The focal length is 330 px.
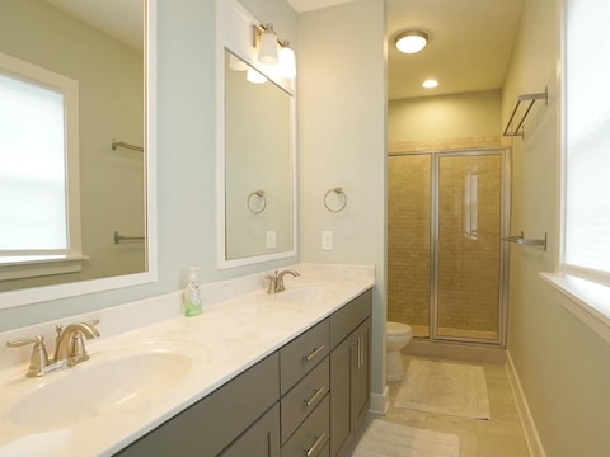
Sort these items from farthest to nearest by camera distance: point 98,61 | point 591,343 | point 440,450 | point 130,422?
point 440,450 → point 98,61 → point 591,343 → point 130,422

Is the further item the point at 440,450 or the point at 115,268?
the point at 440,450

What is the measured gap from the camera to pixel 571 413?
3.78ft

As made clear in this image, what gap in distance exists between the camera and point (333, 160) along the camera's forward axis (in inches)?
89.3

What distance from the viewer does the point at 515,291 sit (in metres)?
2.69

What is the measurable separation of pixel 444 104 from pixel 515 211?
1.48 meters

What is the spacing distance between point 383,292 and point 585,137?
54.3 inches

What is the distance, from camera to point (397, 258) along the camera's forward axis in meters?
3.61

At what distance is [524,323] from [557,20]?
1809 mm

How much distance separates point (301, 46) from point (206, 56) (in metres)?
1.00

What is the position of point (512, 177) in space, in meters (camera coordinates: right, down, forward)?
(1.97, -0.49, 3.00)

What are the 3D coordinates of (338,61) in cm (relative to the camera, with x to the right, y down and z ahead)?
(24, -113, 224)

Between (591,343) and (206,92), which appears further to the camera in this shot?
(206,92)

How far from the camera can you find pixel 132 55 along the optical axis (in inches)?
49.9

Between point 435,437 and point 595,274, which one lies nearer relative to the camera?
point 595,274

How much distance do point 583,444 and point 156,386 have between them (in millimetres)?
1361

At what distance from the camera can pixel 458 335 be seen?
329cm

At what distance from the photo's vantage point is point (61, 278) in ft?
3.53

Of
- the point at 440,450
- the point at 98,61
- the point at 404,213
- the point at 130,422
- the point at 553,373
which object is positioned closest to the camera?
the point at 130,422

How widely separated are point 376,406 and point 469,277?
1.82 m

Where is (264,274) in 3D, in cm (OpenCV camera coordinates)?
(-22, 27, 197)

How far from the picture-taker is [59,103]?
1.08 metres

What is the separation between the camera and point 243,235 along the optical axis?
1.87 meters
